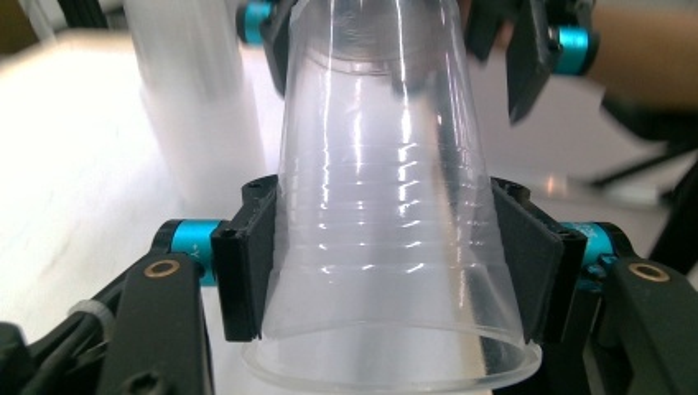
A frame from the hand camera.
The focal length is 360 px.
Question: Range to the spot at [450, 244]? [inches] Round it.
Answer: 3 inches.

Question: Depth of the spot at [302, 117] from the viewer? [inches] Round it.
Answer: 4 inches.

Question: Camera-to-spot at [506, 285] range? [inches] Round it.
Answer: 3 inches.

